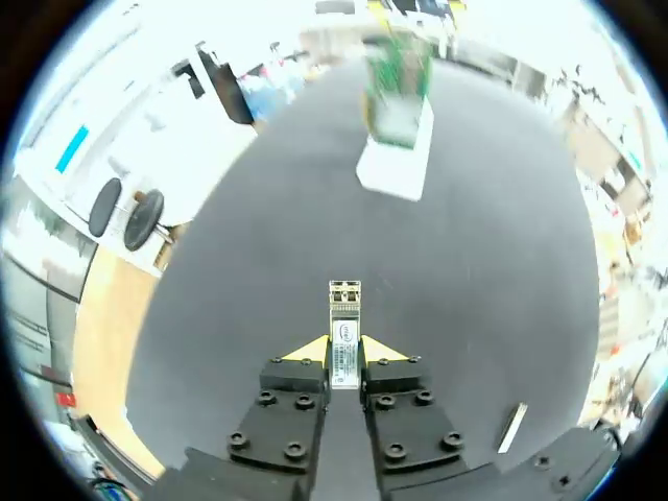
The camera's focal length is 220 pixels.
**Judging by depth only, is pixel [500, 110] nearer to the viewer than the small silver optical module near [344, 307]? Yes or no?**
no

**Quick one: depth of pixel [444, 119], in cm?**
Depth: 31.9 cm.

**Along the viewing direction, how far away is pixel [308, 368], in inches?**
Its depth is about 3.4 in.

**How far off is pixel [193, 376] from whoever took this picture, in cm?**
Looks like 18.5 cm.

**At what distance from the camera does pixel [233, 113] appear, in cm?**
The camera is 140.1 cm from pixel [233, 113].

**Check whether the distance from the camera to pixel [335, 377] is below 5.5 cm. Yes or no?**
no

